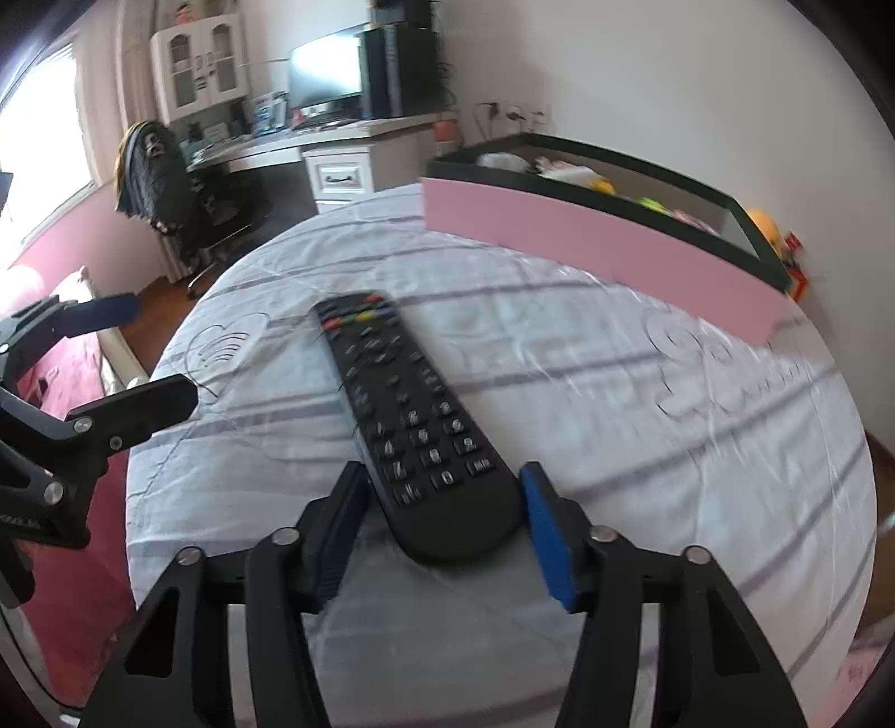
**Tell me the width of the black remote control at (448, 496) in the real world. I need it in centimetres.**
4.0 cm

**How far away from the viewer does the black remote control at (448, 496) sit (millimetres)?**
105 mm

